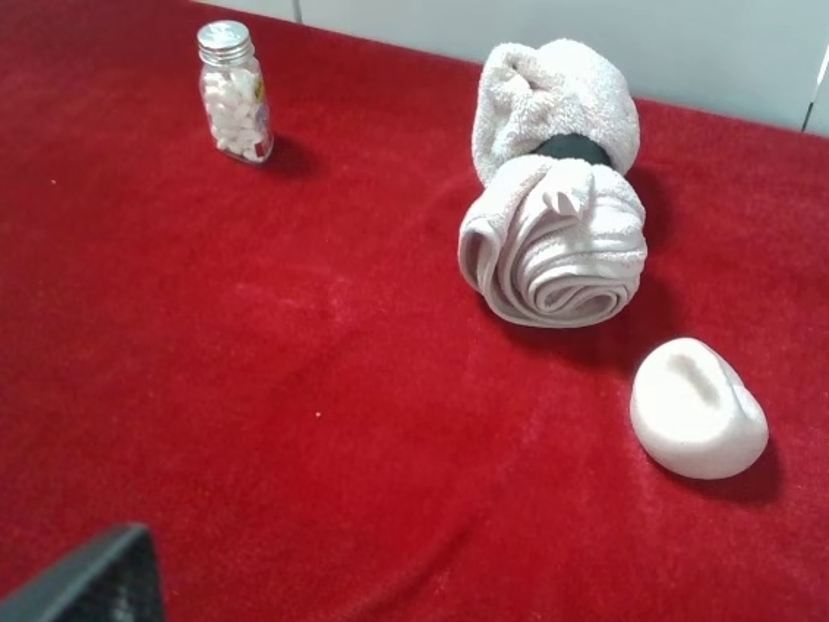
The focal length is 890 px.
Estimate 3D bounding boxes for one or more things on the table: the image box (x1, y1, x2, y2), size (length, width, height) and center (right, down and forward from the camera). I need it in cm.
- white round object: [630, 338, 769, 480], [6.8, 4.6, 5.1], [13.4, 5.3, 42.6] cm
- rolled white towel: [458, 155, 647, 328], [9.5, 6.4, 9.7], [7.4, -3.4, 48.0] cm

